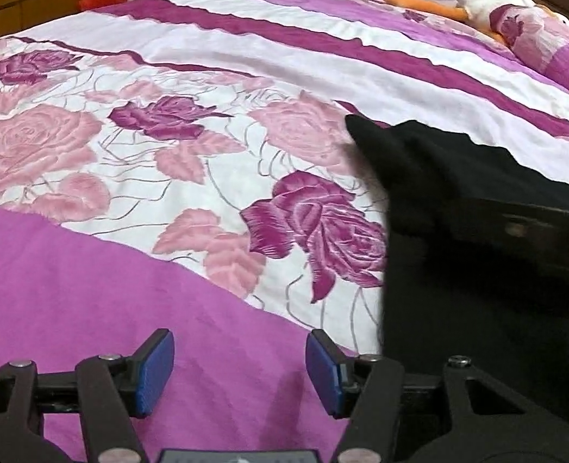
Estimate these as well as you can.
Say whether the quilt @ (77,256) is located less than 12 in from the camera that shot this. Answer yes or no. Yes.
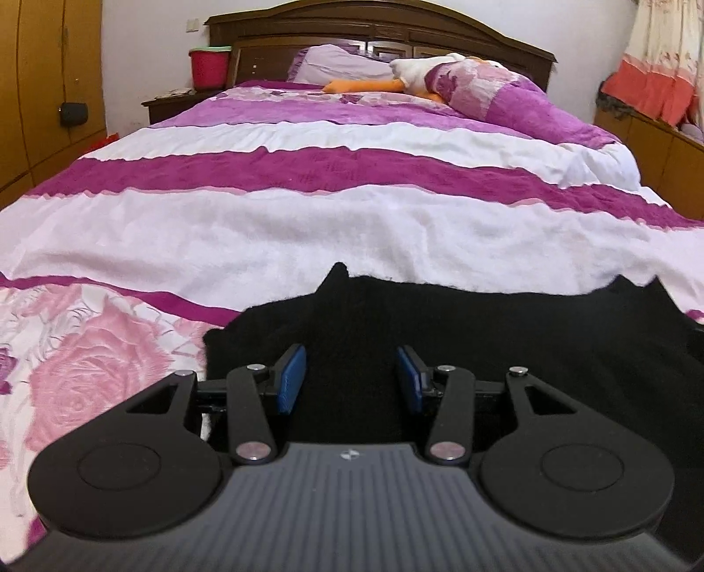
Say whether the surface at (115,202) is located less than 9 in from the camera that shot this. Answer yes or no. No.
